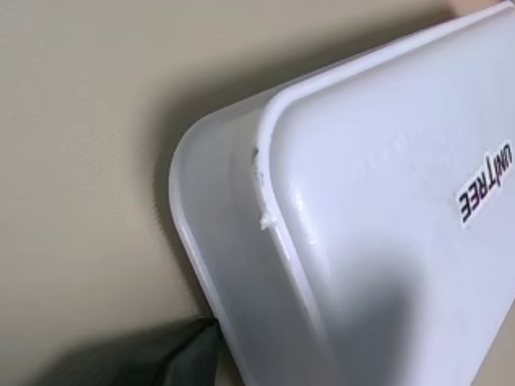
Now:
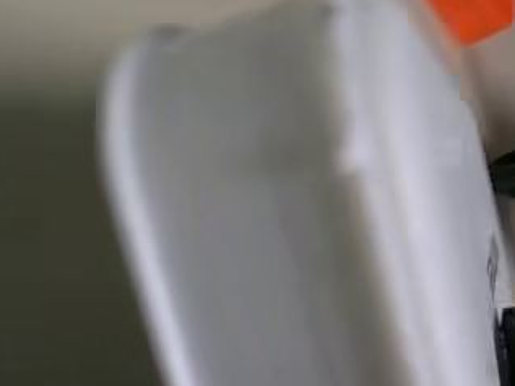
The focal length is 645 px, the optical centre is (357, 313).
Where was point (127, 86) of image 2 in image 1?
moved
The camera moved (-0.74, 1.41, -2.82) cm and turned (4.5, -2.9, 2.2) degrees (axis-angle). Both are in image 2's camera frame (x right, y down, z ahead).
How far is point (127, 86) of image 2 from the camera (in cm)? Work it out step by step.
Match in image 1: it moved, so can't triangulate
Estimated depth ≈ 7.2 cm
